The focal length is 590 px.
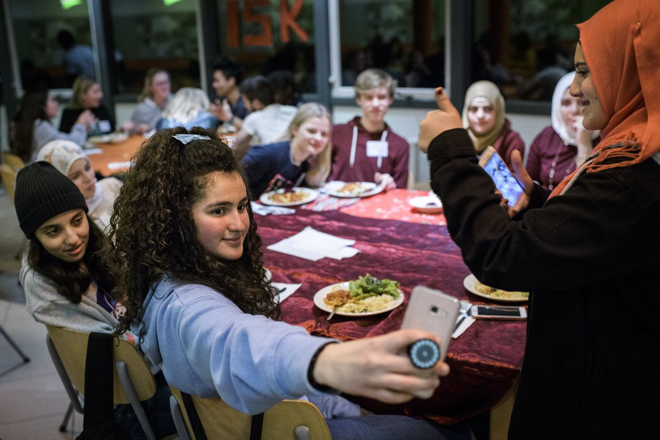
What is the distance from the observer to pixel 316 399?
69.5 inches

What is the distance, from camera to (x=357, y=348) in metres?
0.82

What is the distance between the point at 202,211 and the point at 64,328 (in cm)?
79

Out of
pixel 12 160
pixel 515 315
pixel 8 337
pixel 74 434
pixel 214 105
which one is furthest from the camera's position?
pixel 214 105

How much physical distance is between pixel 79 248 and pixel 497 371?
1459mm

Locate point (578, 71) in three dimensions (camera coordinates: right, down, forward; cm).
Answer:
(52, -31, 122)

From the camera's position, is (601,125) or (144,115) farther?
(144,115)

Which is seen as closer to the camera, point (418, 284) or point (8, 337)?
point (418, 284)

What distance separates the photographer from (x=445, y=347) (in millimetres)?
821

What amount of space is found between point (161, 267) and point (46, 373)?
2408 millimetres

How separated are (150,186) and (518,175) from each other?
971 mm

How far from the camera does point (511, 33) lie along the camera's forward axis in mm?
5410

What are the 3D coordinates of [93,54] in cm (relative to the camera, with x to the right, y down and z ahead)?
(-346, -241, 855)

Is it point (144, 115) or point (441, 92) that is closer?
point (441, 92)

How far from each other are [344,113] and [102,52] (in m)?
4.06

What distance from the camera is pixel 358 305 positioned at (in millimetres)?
1989

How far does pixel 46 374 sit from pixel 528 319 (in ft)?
9.59

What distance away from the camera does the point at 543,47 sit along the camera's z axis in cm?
527

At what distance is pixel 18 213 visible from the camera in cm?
207

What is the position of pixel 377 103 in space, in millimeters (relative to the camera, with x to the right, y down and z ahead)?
(339, -837, 4211)

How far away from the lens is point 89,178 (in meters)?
2.93

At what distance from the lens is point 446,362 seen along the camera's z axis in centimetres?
169

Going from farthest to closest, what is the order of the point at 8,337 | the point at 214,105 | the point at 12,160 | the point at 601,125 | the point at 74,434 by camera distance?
1. the point at 214,105
2. the point at 12,160
3. the point at 8,337
4. the point at 74,434
5. the point at 601,125
